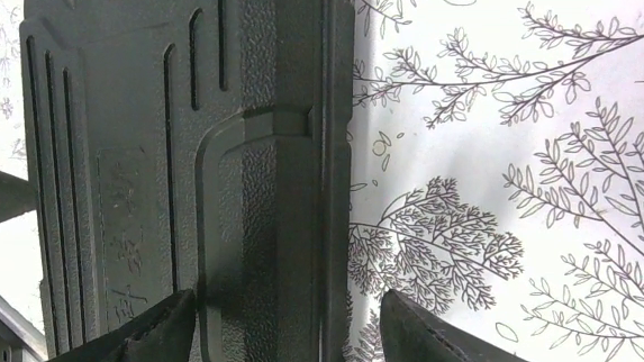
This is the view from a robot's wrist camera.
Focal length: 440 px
depth at the black clamshell tool case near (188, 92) - 14 centimeters
the black clamshell tool case lateral position vs fingertips - left by 3 centimeters
